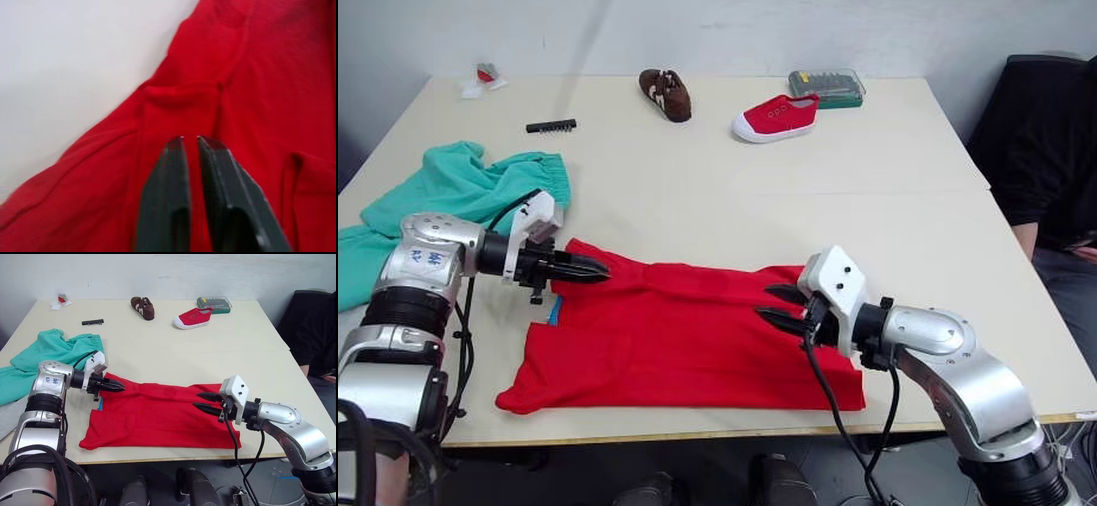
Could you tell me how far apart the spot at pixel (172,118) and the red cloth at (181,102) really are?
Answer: 1.3 centimetres
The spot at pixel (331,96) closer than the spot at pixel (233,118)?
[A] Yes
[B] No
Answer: B
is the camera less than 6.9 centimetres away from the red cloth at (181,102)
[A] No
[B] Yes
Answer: A
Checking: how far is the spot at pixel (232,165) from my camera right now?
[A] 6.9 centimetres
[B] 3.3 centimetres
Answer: A
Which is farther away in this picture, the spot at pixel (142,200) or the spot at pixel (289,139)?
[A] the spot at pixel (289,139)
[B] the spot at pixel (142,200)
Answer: A
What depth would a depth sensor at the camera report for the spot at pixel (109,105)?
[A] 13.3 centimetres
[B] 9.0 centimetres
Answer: A
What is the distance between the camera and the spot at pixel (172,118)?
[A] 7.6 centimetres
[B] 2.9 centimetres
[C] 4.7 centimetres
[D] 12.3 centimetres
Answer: D
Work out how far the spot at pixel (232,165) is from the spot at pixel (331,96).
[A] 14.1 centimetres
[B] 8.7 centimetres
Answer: A
